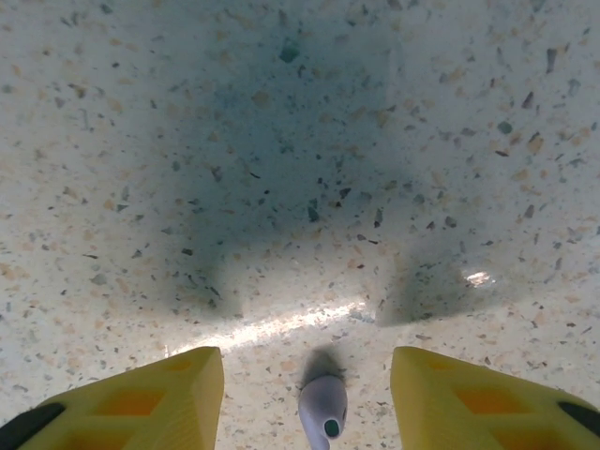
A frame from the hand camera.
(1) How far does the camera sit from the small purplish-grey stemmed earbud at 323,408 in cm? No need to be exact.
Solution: ~10cm
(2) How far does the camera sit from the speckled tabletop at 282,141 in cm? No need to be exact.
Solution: ~9cm
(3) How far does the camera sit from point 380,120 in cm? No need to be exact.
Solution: ~8cm
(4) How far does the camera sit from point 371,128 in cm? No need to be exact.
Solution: ~8cm
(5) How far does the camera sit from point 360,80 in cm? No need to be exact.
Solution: ~8cm
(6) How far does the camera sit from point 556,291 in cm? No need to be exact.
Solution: ~10cm
